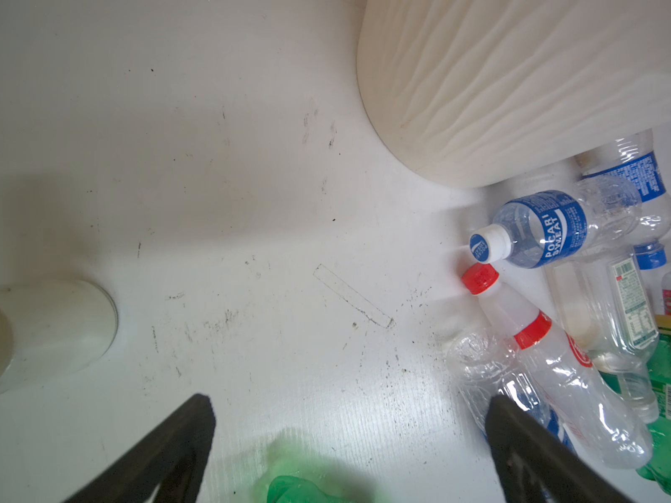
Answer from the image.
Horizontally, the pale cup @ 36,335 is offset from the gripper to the left.
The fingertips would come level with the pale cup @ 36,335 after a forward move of 53mm.
